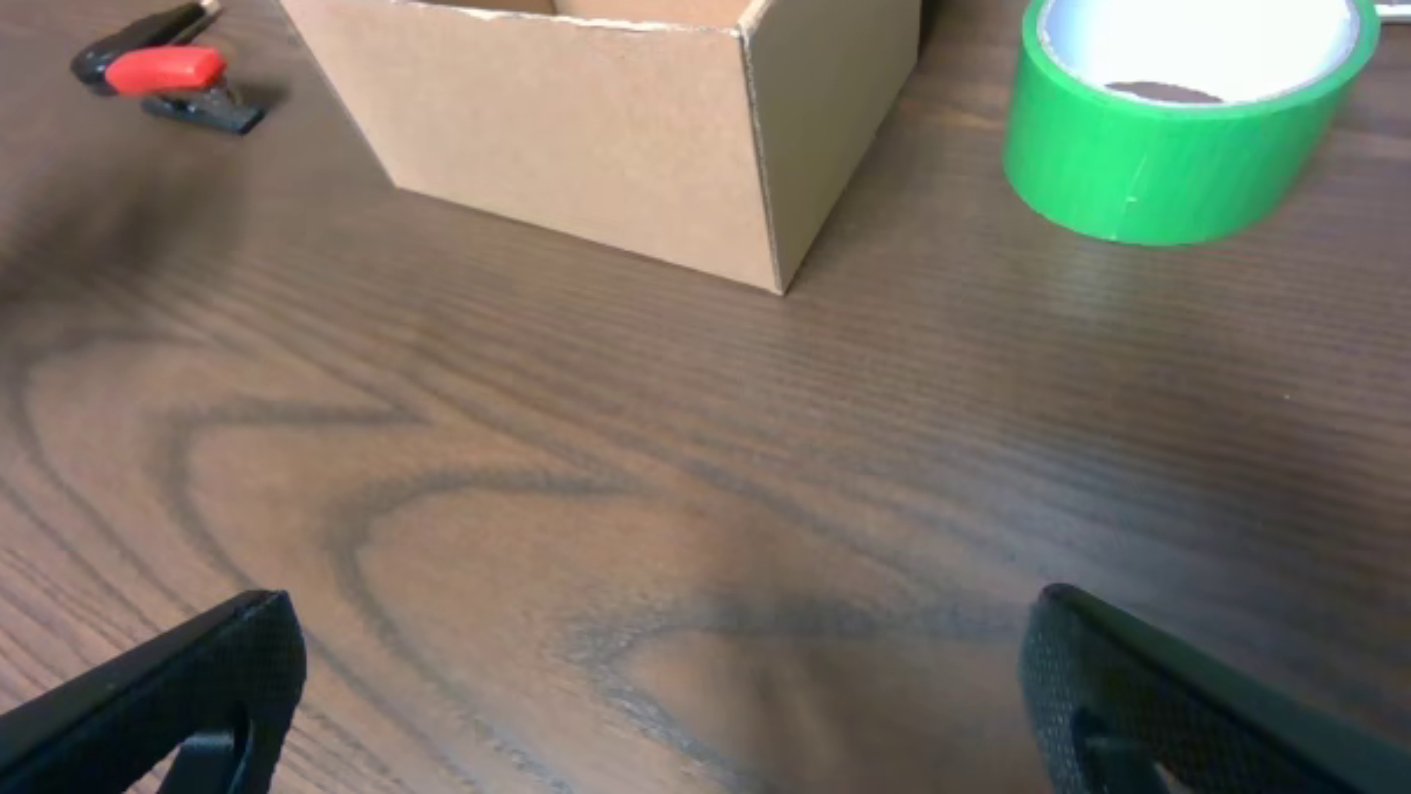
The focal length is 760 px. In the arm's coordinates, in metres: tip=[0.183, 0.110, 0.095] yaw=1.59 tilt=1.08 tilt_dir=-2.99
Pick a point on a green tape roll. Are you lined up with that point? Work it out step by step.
Green tape roll: at (1194, 48)
Spot straight below the gripper: (762, 781)
Offset right in the picture ≈ 0.167 m
Offset up in the picture ≈ 0.217 m
Picture right, in the arm's axes = (cos(yaw), sin(yaw)) = (cos(1.59), sin(1.59)) = (-0.019, 1.000)
Picture up, in the arm's axes = (-sin(yaw), cos(yaw)) = (-1.000, -0.019)
Move = offset right * picture right + offset up * picture up = 0.167 * (-0.019, 1.000) + 0.217 * (-1.000, -0.019) = (-0.220, 0.163) m
New position = tip + move = (0.183, 0.110) + (-0.220, 0.163) = (-0.037, 0.273) m
Length of the move = sqrt((-0.220)^2 + 0.163^2) = 0.274 m
Lined up (within 0.02 m)? 0.274 >= 0.02, so no
